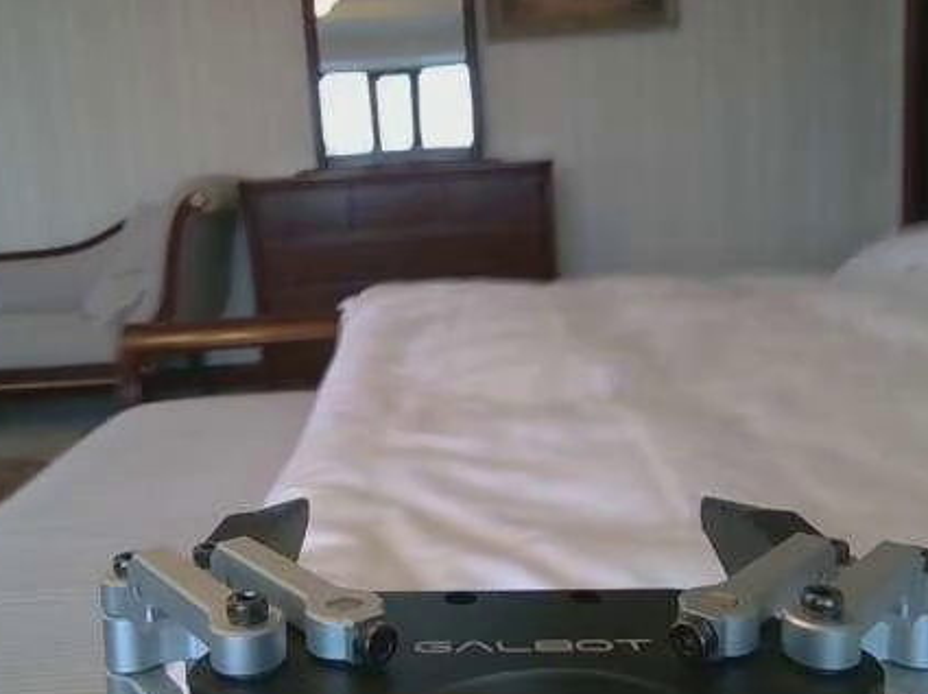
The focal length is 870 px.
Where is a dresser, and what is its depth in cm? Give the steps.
Location: (332, 232)
Endpoints: (250, 251), (550, 207)
Size in pixels = sqrt((550 - 250)^2 + (251 - 207)^2) = 303 px
Real size: about 112.0 cm
Depth = focal length * real size / size in pixels = 870 * 112.0 / 303 = 321.6 cm
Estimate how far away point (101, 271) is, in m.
3.455
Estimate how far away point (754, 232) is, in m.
3.716
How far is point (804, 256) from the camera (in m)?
3.739
